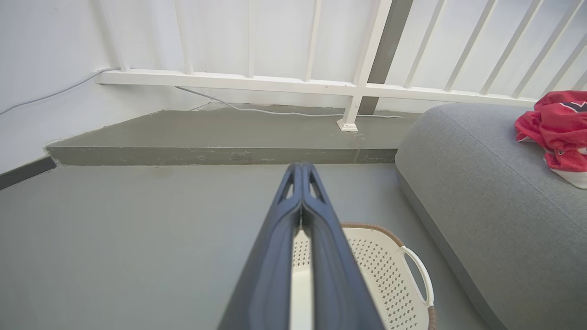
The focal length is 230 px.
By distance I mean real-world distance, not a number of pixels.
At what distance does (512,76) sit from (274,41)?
111.8 centimetres

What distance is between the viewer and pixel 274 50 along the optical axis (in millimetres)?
906

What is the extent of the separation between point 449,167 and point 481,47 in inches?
32.78

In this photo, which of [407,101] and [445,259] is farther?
[407,101]

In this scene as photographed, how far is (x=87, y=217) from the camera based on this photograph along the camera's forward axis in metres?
0.562

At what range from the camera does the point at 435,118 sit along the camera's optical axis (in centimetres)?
57.9

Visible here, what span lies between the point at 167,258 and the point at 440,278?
0.673 meters

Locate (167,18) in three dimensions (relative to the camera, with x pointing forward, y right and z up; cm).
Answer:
(73.0, -42.4, 46.9)

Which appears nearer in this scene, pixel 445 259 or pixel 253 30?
pixel 445 259

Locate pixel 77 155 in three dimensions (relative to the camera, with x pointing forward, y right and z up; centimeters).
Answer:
(66.8, -67.5, 0.7)

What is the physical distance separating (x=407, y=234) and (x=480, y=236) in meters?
0.223

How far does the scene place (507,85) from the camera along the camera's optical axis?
1.023 meters

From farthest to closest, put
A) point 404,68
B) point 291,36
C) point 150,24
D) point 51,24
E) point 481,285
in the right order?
point 404,68 → point 291,36 → point 150,24 → point 51,24 → point 481,285

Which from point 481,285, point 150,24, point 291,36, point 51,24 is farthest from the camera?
point 291,36

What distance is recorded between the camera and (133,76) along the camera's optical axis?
670mm

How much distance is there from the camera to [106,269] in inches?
18.72

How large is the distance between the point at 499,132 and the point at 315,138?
0.518 m

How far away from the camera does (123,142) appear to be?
2.272 feet

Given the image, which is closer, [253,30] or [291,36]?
[253,30]

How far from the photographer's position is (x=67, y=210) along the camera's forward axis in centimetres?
56.8

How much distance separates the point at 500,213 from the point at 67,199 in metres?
1.036

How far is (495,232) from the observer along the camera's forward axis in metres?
0.399

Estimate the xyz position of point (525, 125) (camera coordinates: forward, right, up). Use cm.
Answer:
(42.8, 46.9, 6.5)
